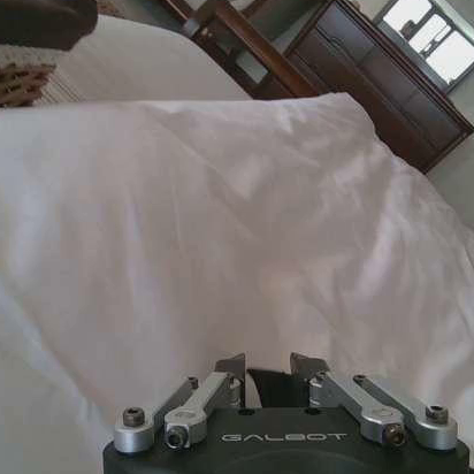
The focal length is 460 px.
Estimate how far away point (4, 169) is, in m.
0.18
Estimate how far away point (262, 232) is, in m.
0.34
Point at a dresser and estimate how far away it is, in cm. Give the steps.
Location: (339, 51)
Opposite edges: (309, 21), (444, 156)
Size in pixels = √((444 − 309)² + (156 − 21)²) = 191 px
Physical size ≈ 111.6 cm
Distance = focal length × physical size ÷ size in pixels = 460 × 111.6 ÷ 191 = 268.8 cm
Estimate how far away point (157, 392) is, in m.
0.18
